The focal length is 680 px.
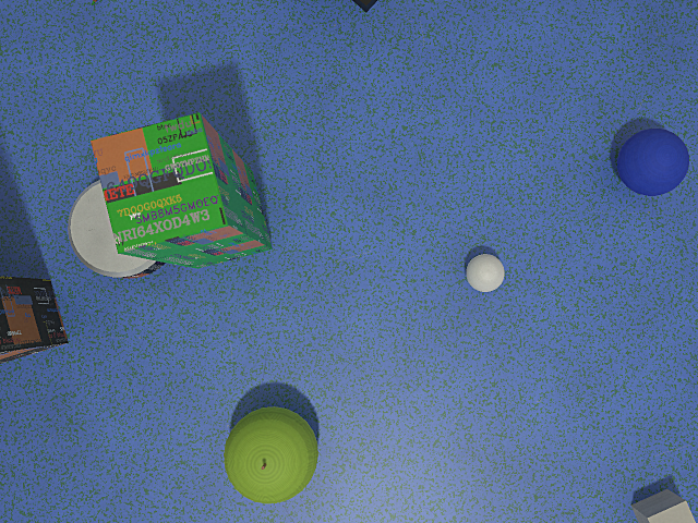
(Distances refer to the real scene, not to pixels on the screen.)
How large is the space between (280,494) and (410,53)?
38.9 cm

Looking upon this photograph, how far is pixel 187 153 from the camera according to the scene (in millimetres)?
410

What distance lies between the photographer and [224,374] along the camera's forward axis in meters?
0.59

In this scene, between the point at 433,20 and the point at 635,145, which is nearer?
the point at 635,145

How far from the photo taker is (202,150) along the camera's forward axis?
1.346ft

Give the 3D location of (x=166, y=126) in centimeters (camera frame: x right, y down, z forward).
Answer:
(-11.0, -8.1, 41.2)

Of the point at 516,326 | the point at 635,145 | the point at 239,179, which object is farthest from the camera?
the point at 516,326

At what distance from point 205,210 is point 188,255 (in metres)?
0.10

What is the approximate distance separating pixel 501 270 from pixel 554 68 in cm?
19.3

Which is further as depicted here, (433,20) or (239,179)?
(433,20)

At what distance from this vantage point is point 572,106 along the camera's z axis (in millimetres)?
597

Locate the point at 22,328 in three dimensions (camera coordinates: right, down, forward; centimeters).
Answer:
(-24.9, 5.1, 52.7)

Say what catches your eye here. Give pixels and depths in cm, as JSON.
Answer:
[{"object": "box", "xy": [180, 194], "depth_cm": 40.9}, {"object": "ball", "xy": [484, 272], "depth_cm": 55.8}]

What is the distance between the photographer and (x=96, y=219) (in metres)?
0.57

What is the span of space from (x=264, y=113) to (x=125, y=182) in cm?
21.9

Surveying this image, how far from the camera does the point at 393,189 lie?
1.958 ft

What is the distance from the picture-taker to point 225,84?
60.7 centimetres

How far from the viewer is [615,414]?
0.58 meters
